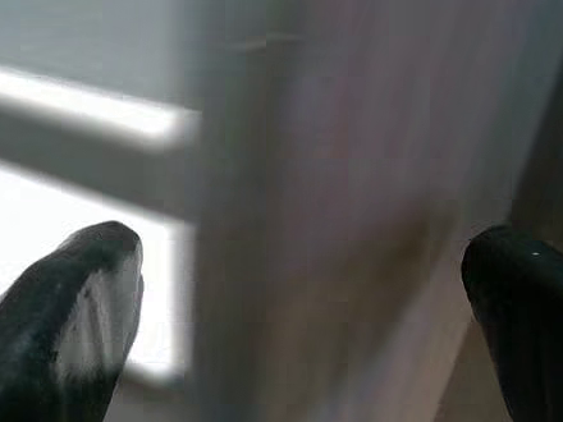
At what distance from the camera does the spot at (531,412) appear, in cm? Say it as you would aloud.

Seven centimetres.

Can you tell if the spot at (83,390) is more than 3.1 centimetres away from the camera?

Yep.

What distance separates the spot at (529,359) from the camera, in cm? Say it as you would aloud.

Seven centimetres.

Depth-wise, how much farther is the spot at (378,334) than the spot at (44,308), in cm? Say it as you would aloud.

Five centimetres.

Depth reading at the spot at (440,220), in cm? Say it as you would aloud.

Eleven centimetres.

